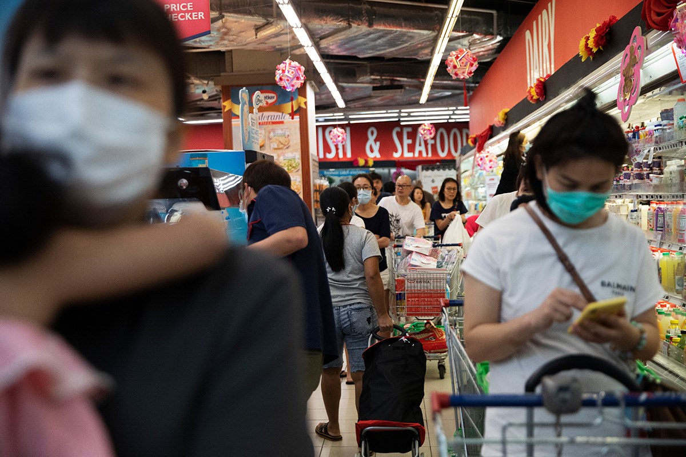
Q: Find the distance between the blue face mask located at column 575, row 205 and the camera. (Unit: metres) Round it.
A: 2.5 metres
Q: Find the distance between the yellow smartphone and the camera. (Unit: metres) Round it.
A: 2.4 metres
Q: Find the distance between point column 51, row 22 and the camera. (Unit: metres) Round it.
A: 2.0 metres
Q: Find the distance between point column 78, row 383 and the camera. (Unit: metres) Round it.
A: 2.0 metres
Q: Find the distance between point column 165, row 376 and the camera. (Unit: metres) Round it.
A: 2.0 metres
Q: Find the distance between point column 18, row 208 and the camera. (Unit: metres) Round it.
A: 1.9 metres
